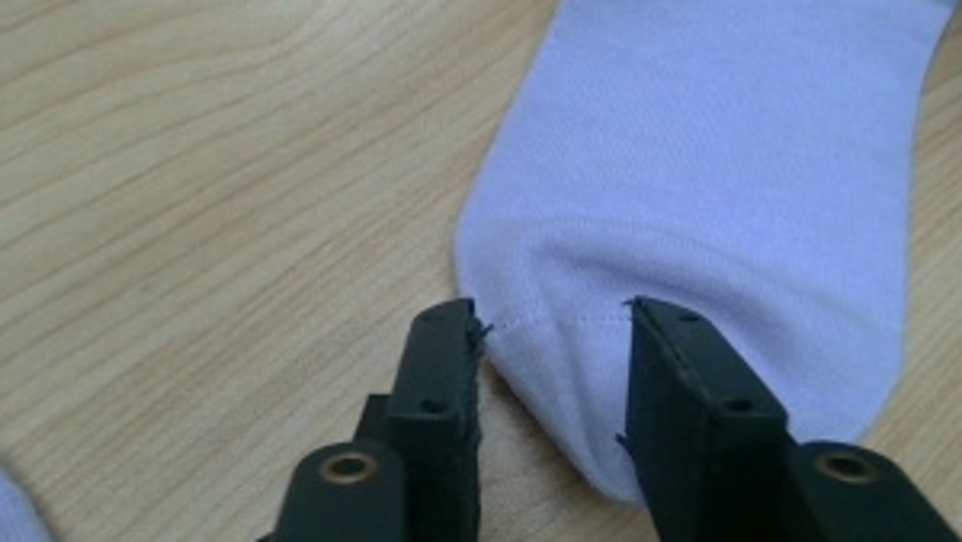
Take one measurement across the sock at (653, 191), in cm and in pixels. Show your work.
Physical span ≈ 8.2 cm
Edge pixels: (486, 162), (906, 236)
Span in pixels = √((906 − 486)² + (236 − 162)²) = 426 px
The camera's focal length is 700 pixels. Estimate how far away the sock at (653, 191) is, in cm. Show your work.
Distance = focal length × physical span ÷ span in pixels = 700 × 8.2 ÷ 426 = 13.5 cm
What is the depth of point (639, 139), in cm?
13.8
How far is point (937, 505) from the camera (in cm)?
11.3
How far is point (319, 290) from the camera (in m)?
0.122
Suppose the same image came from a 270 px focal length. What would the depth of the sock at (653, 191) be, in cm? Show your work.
Distance = focal length × physical span ÷ span in pixels = 270 × 8.2 ÷ 426 = 5.2 cm
